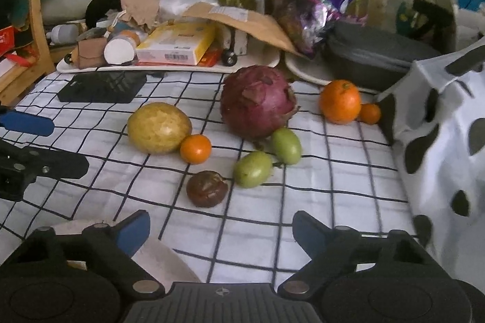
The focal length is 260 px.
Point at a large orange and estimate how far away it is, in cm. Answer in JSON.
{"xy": [340, 102], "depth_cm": 26.2}
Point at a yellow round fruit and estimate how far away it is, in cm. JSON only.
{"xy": [157, 127], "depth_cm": 23.1}
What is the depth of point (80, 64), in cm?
38.0
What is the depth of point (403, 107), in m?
0.256
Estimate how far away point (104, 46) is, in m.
0.385
